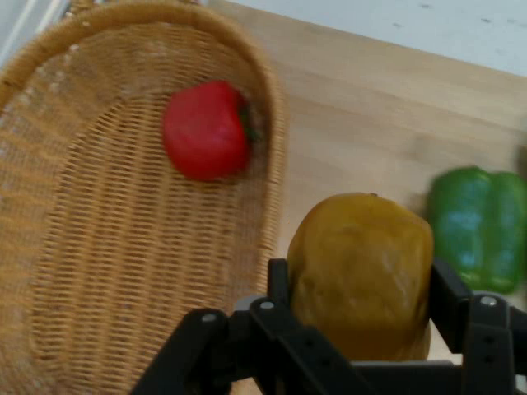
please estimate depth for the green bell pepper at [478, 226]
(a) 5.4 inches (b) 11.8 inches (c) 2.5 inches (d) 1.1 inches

(b) 11.8 inches

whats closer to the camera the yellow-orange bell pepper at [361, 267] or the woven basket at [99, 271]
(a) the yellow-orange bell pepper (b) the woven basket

(a) the yellow-orange bell pepper

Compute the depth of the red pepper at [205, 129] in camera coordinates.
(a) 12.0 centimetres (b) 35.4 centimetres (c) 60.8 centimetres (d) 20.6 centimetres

(b) 35.4 centimetres

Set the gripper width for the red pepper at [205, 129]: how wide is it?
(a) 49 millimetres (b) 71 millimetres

(b) 71 millimetres

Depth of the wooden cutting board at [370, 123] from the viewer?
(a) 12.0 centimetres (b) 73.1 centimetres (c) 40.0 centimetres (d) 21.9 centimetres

(c) 40.0 centimetres

